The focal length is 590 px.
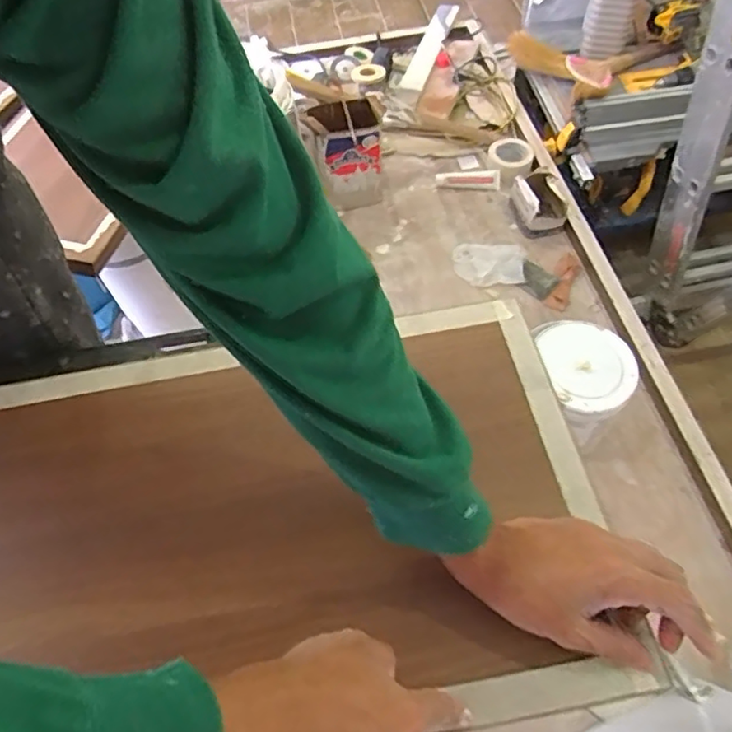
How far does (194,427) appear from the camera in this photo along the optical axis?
536mm

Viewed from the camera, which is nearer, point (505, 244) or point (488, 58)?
point (505, 244)

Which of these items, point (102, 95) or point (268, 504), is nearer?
point (102, 95)

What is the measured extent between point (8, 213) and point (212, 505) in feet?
1.033

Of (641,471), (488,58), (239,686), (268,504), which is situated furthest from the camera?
(488,58)

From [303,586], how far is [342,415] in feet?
0.615

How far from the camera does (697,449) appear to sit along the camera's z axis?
3.398ft

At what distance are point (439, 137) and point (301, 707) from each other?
1.429 m

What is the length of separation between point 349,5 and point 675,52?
1.460 m

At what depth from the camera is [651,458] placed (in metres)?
1.070

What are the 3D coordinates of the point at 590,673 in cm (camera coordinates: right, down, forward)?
(15.0, 20.4, 41.8)

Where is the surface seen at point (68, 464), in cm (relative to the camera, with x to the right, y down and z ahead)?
(-26.4, 8.6, 52.8)

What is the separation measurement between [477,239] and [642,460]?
61.1cm

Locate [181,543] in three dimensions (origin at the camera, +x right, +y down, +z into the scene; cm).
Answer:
(-14.7, 13.9, 48.0)

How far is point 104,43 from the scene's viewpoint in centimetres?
19.7

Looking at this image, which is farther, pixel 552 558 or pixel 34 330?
pixel 34 330

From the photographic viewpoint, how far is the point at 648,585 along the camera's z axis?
1.271 feet

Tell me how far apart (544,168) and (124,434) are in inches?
45.91

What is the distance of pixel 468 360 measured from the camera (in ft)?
1.815

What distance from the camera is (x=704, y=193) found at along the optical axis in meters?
1.228

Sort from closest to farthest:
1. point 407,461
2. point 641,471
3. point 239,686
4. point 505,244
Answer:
point 239,686 → point 407,461 → point 641,471 → point 505,244

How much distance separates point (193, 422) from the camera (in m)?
0.538

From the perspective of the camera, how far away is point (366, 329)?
33.2cm
